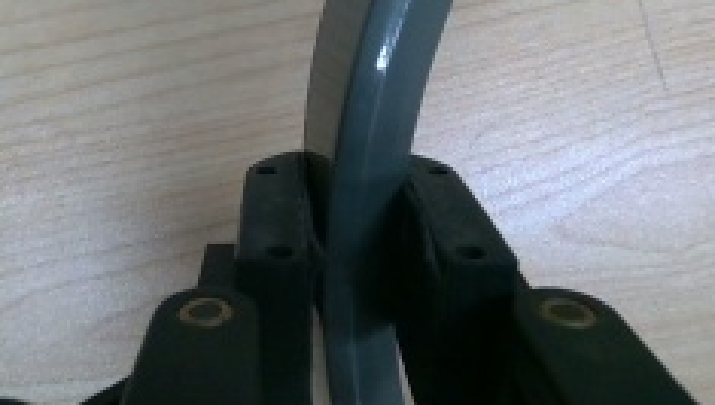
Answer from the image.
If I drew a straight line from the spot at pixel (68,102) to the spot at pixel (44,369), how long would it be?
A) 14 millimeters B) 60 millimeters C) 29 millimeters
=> B
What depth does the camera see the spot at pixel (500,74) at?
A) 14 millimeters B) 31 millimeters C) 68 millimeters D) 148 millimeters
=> D
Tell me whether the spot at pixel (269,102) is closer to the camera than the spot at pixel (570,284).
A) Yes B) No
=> A
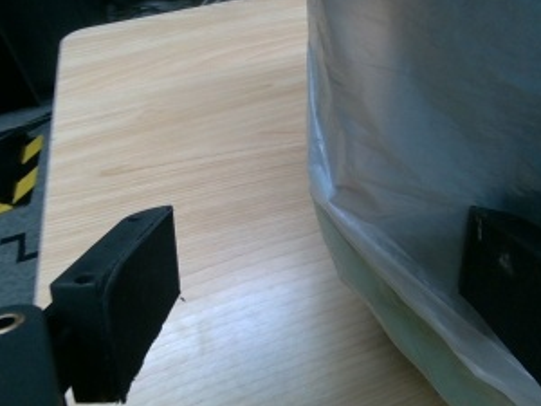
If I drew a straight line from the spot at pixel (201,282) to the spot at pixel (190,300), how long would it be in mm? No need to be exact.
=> 12 millimeters
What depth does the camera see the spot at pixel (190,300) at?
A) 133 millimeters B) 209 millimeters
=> B
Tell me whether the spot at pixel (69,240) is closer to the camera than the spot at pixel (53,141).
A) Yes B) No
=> A
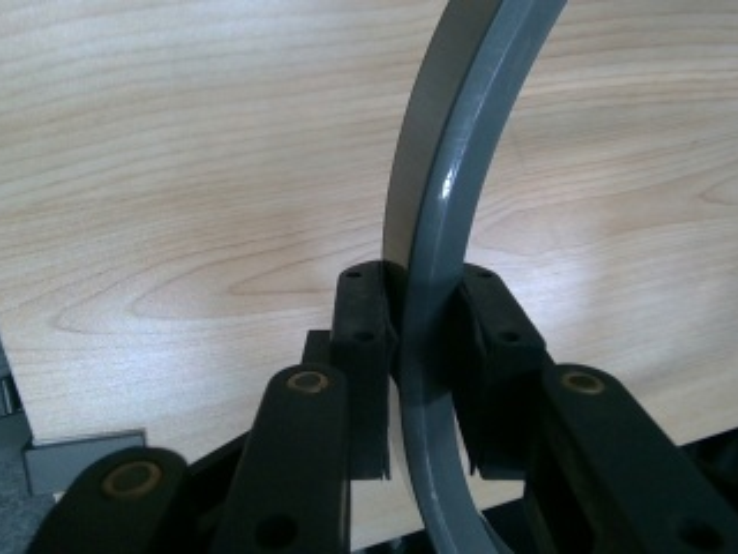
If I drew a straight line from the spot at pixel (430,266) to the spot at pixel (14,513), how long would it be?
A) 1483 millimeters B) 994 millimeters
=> B
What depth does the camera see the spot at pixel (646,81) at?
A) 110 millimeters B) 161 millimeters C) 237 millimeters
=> C
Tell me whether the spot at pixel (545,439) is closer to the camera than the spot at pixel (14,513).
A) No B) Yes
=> B
